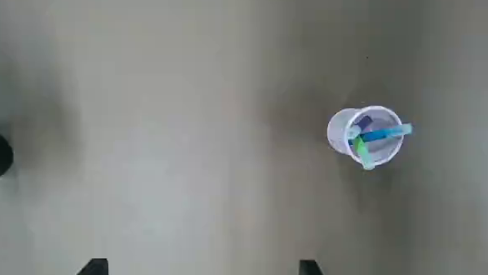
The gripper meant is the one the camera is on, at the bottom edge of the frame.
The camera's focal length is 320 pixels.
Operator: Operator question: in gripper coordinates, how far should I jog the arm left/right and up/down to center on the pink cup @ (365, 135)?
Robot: right 0.232 m and up 0.043 m
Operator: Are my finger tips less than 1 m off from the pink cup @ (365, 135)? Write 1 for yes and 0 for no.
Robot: 1
